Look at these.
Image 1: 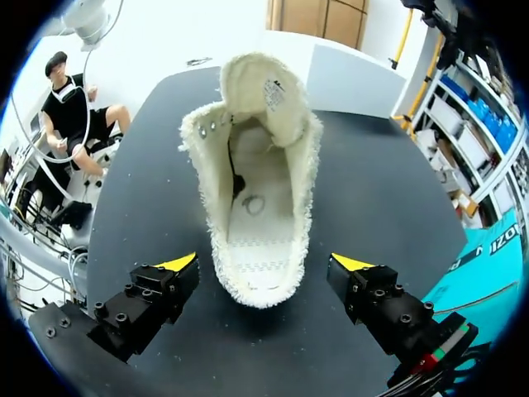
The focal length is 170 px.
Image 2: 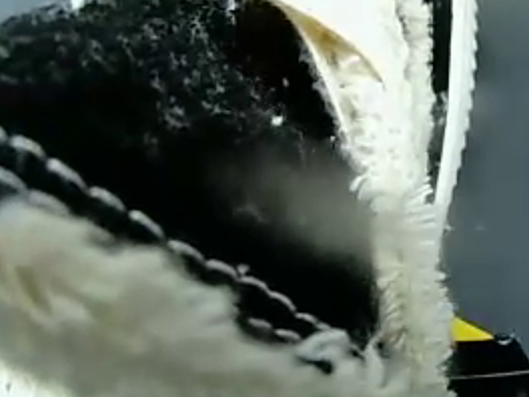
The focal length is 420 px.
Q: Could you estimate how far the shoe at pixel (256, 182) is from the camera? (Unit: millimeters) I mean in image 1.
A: 193
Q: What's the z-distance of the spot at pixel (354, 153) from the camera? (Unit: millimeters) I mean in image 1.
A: 257
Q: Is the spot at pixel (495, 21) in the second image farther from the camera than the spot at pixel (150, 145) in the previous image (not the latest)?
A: No
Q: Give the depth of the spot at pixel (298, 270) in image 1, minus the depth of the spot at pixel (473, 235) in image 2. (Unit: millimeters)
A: -22
